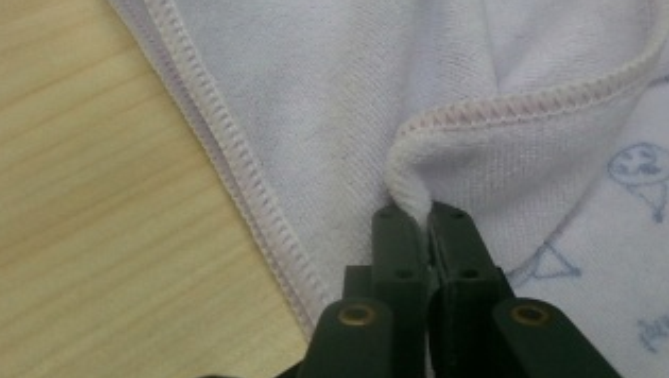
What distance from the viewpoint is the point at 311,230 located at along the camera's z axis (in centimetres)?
10.2

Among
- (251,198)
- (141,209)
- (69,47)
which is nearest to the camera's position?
(251,198)

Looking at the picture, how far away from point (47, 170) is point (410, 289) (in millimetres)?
106

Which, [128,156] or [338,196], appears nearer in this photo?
[338,196]

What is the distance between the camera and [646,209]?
4.83 inches

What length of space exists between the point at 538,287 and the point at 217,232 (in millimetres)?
81

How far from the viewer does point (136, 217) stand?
12.3cm

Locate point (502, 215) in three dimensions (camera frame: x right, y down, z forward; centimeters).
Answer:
(4.2, 0.7, 11.2)

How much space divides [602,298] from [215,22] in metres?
0.126

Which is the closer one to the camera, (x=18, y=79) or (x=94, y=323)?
(x=94, y=323)

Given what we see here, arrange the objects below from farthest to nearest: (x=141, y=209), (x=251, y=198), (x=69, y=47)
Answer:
(x=69, y=47)
(x=141, y=209)
(x=251, y=198)

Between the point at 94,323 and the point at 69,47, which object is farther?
the point at 69,47

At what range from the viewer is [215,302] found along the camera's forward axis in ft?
0.367

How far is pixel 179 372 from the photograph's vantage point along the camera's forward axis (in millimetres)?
104

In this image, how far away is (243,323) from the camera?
0.109 m

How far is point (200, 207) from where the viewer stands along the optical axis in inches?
4.90

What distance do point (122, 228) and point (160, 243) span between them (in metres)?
0.011

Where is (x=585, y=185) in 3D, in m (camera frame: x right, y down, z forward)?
(0.068, -0.001, 0.119)

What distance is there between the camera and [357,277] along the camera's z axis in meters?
0.086

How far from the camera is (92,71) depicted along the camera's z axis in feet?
0.484

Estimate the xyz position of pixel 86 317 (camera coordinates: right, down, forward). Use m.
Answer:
(-0.057, 0.030, 0.110)

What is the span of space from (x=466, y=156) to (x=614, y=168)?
0.059 meters

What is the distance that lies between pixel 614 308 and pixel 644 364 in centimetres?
1.4
